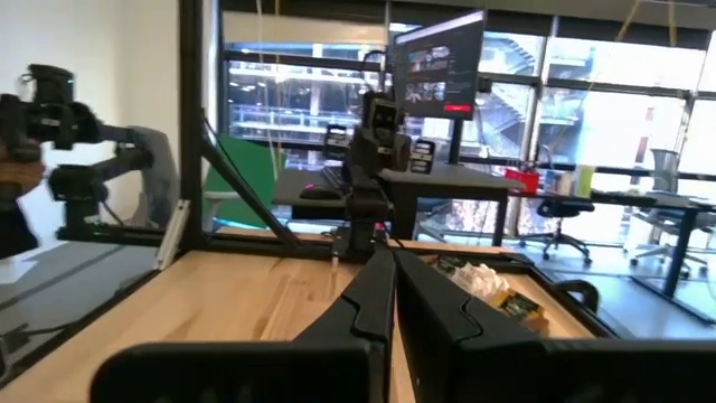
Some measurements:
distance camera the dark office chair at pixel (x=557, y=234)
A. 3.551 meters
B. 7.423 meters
A.
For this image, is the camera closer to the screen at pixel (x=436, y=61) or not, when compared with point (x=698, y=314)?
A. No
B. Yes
B.
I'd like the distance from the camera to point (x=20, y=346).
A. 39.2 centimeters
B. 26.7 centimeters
A.
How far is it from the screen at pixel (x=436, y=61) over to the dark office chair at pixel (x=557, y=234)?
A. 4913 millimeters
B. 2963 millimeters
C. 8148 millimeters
B.
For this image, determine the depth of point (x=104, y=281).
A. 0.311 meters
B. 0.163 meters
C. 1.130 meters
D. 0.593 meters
D.
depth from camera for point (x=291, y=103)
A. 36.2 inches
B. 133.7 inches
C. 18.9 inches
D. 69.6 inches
B.
